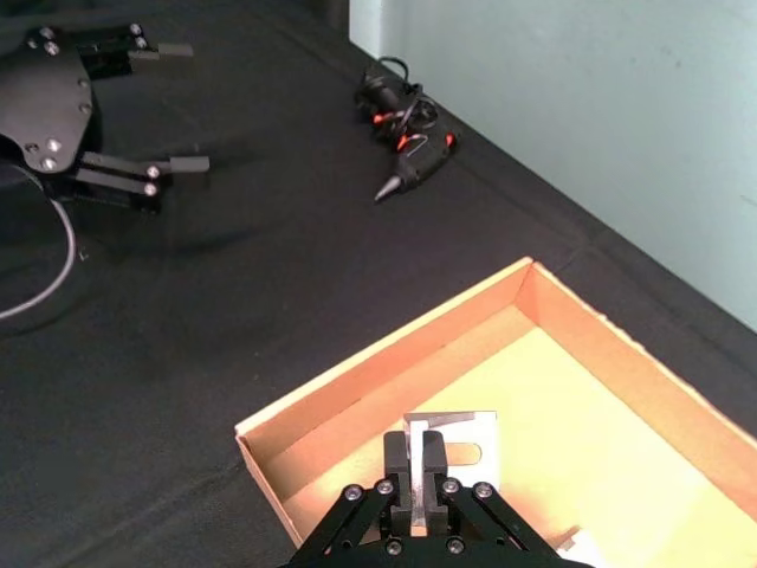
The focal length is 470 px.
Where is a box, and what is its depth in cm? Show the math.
Location: (616, 452)
Edges: (293, 392), (734, 425)
Span in pixels = sqrt((734 - 293)^2 + (425 - 392)^2) = 442 px
Physical span ≈ 22.1 cm
Depth = focal length * physical span / span in pixels = 470 * 22.1 / 442 = 23.5 cm
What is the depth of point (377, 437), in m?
0.246
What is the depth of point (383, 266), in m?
0.332
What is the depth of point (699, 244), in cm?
59.7
